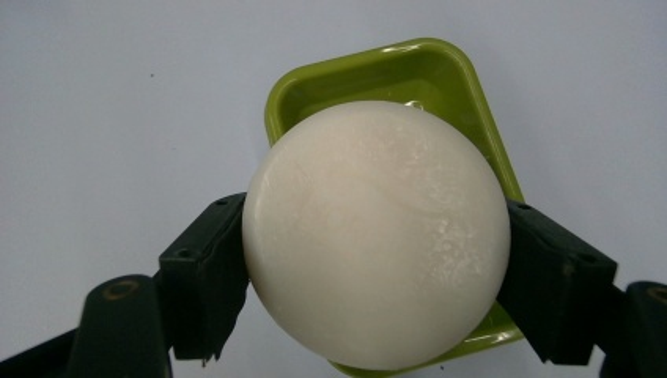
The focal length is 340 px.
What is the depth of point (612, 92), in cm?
18.1
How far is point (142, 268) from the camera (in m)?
0.17
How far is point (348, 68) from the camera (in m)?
0.15
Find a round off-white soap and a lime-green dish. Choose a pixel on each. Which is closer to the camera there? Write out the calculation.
Round off-white soap: pixel (376, 222), depth ≈ 7.2 cm
Lime-green dish: pixel (416, 73), depth ≈ 16.0 cm
Compare the depths: 7.2 < 16.0
Closer to the camera: round off-white soap
